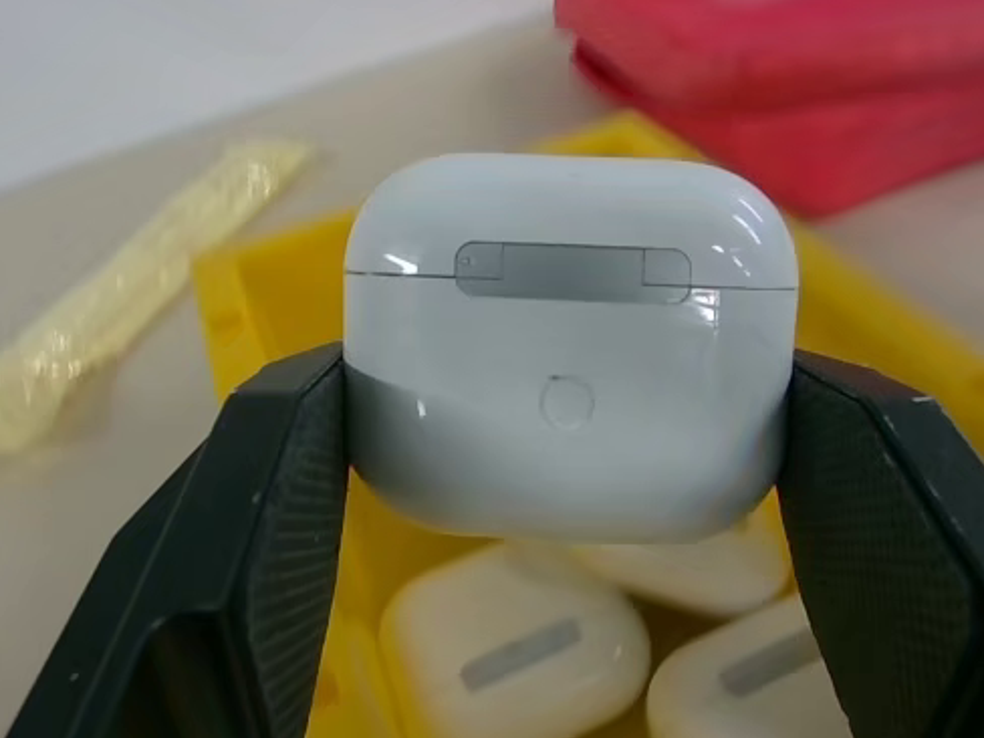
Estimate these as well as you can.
the glossy white rounded case at (569, 347) grasp width: 0.051 m
sensor-to-glossy white rounded case at (569, 347) distance: 0.088 m
